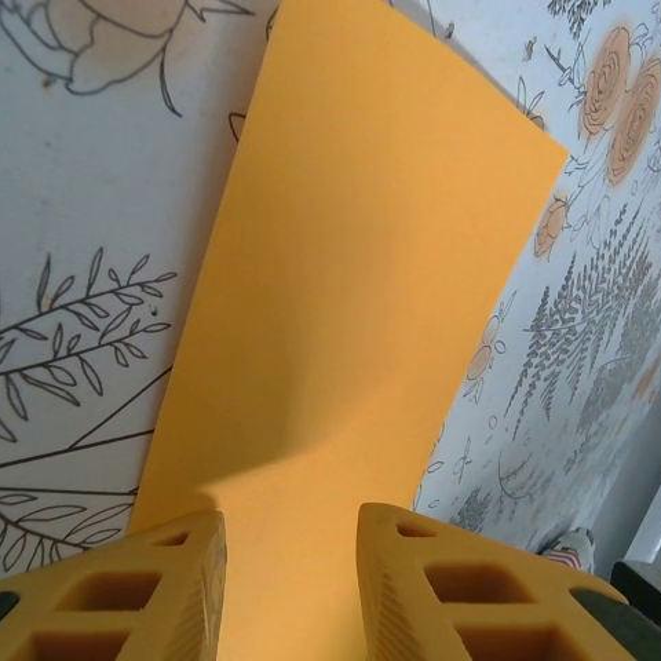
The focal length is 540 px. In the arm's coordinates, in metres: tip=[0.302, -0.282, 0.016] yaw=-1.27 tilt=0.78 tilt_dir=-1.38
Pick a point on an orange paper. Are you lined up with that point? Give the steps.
Orange paper: at (390, 185)
Going straight down, the gripper lands at: (255, 503)
Gap right in the image ≈ 0.032 m
Gap up in the image ≈ 0.052 m
Image right, in the arm's axes = (cos(yaw), sin(yaw)) = (cos(-1.27), sin(-1.27)) = (0.296, -0.955)
Image up, in the arm's axes = (-sin(yaw), cos(yaw)) = (0.955, 0.296)
Move = gap right × image right + gap up × image up = 0.032 × (0.296, -0.955) + 0.052 × (0.955, 0.296) = (0.059, -0.015) m
Target = tip + move = (0.302, -0.282) + (0.059, -0.015) = (0.361, -0.297) m
Length of the move = √(0.059² + (-0.015)²) = 0.061 m
Lined up (within 0.02 m)? 0.061 ≥ 0.02, so no
